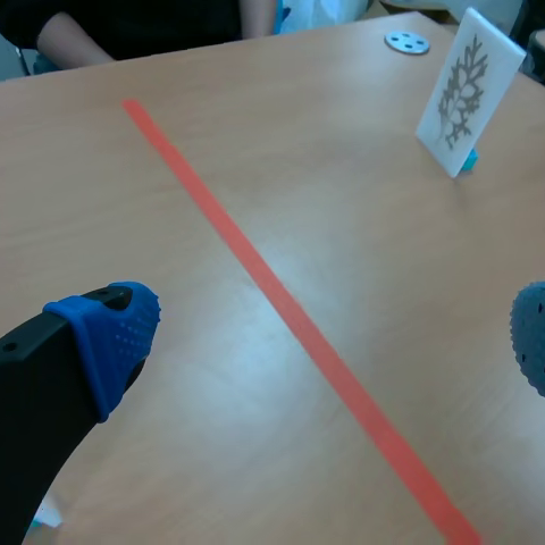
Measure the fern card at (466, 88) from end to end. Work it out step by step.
Physical size ≈ 13.7 cm
Edge pixels: (432, 153), (497, 30)
Apparent size = √((497 − 432)² + (153 − 30)²) = 139 px
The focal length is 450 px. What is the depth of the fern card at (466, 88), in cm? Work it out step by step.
Distance = focal length × physical size ÷ apparent size = 450 × 13.7 ÷ 139 = 44.4 cm
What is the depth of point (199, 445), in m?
0.293
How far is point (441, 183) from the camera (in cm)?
48.7
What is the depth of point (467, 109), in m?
0.464
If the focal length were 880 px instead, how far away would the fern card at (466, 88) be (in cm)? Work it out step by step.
Distance = focal length × physical size ÷ apparent size = 880 × 13.7 ÷ 139 = 86.7 cm
